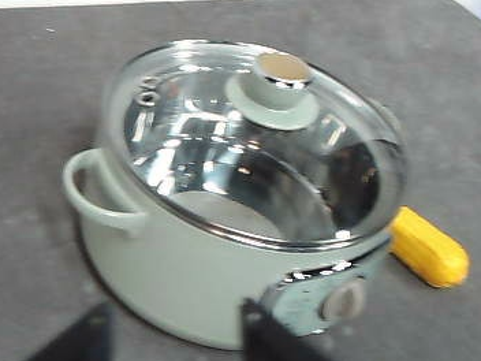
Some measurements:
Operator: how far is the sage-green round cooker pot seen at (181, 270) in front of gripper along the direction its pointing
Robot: I'd say 10.0 inches.
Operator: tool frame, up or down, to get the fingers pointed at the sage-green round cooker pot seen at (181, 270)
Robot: You'd move down.
